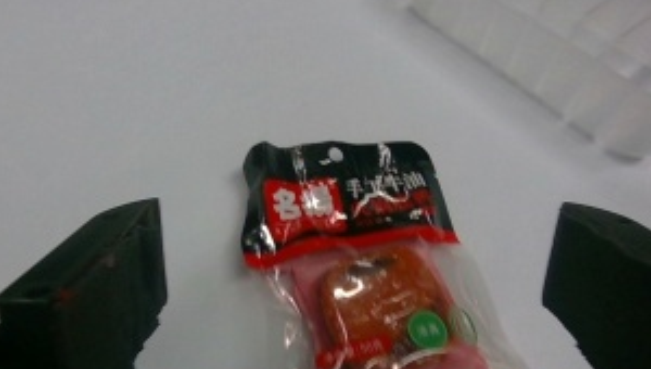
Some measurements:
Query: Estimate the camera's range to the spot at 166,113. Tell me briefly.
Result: About 28.3 cm from the camera.
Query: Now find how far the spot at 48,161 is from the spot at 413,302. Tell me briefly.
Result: About 20.3 cm, straight-line.
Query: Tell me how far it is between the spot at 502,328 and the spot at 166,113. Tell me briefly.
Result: Approximately 22.1 cm.
